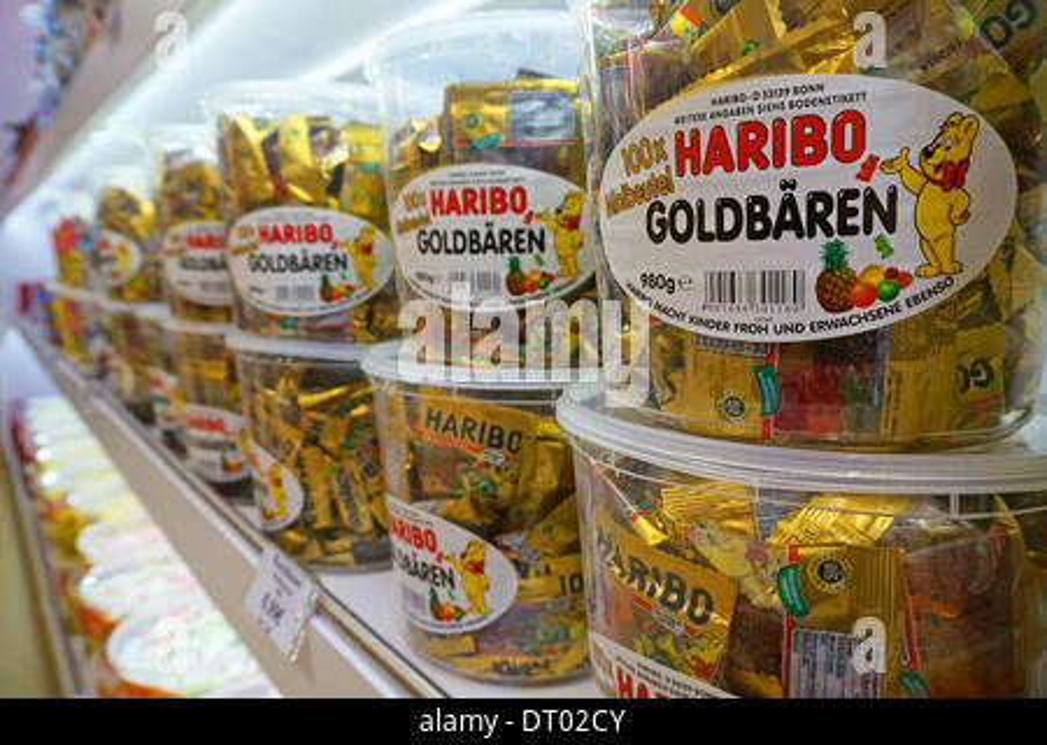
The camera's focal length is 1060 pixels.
[INFO] the round white label at 806,206 distance from viewpoint (centimeters): 40.3
[INFO] the round white label at 806,206 maximum length (centimeters): 15.8
